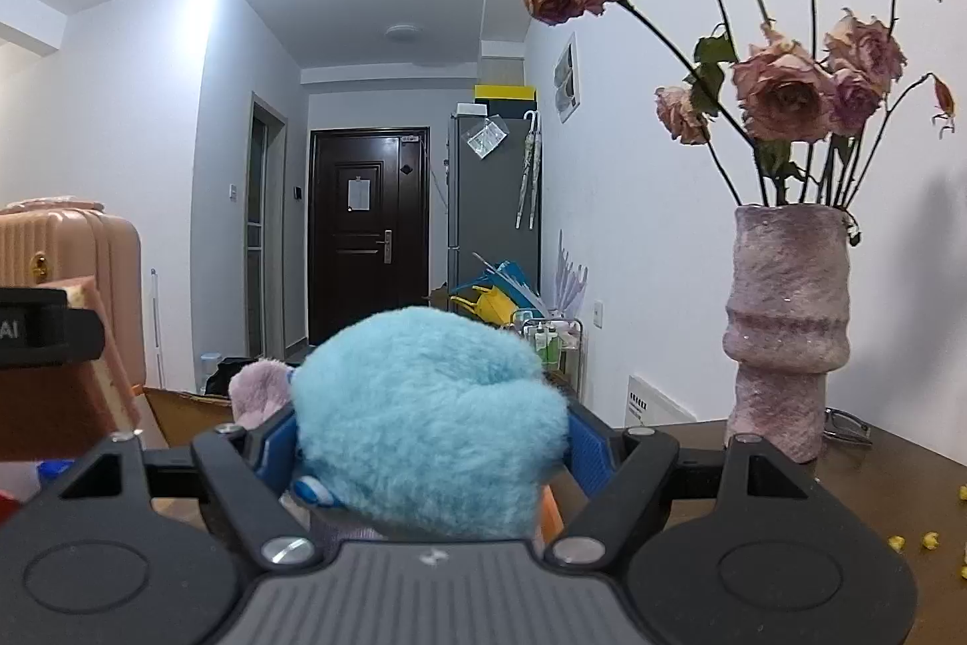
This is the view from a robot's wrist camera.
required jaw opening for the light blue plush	3 inches.
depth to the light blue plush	4 inches.
